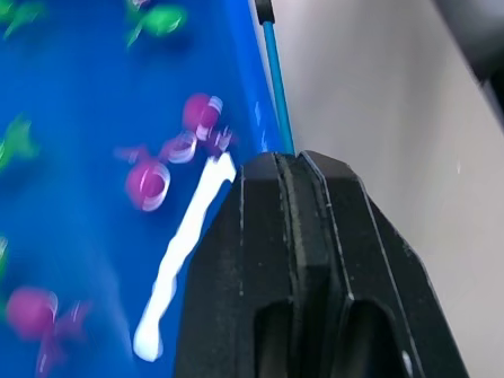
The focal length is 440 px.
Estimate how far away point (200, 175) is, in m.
0.210
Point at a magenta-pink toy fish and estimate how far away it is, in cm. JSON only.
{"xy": [149, 177], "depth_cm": 20.3}
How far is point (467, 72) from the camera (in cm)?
27.1
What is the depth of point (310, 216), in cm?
6.8
